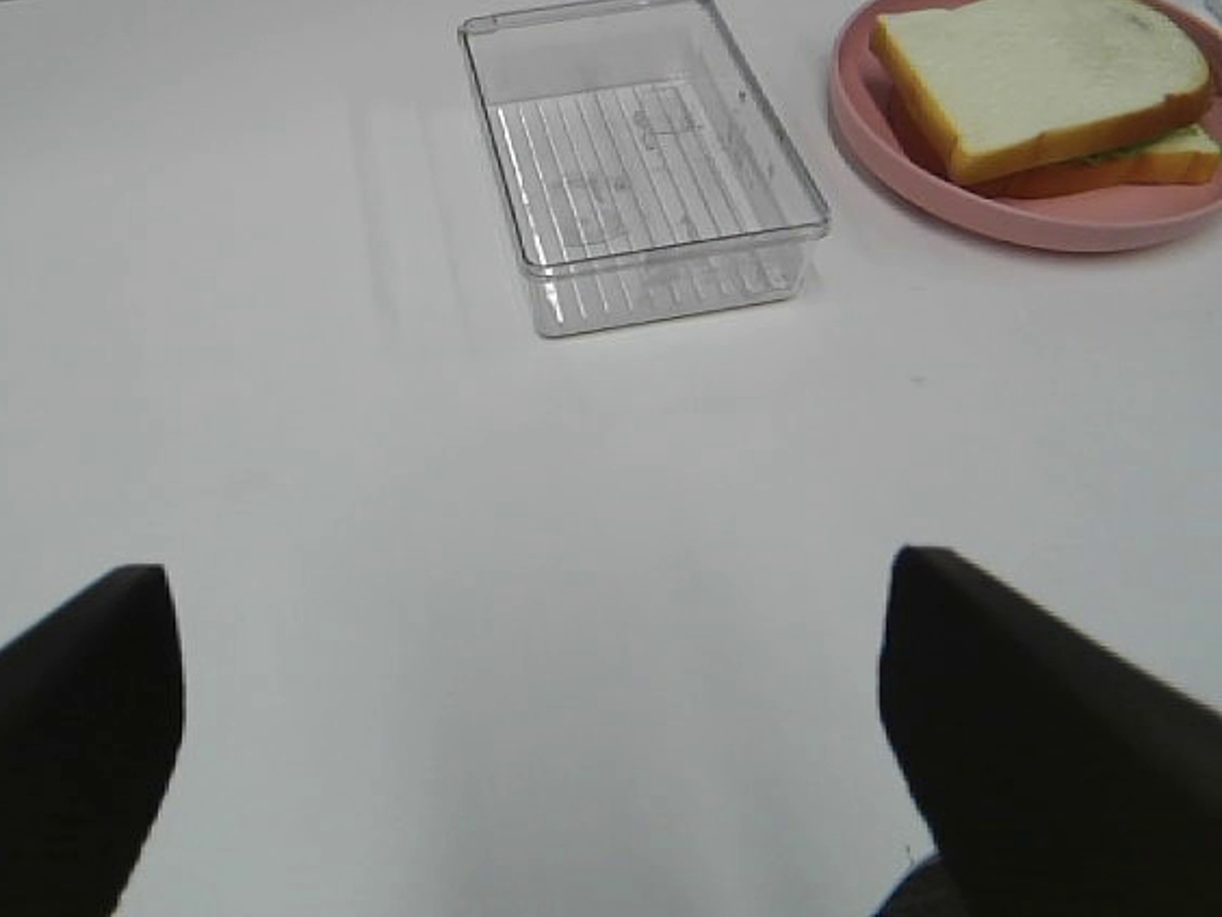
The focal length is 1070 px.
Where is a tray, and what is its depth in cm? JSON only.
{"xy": [640, 159], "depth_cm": 55.4}
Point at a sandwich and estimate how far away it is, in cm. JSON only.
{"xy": [1038, 85], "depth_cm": 50.4}
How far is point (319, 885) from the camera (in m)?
0.332
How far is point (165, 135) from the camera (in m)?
0.574
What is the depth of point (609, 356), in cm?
46.8
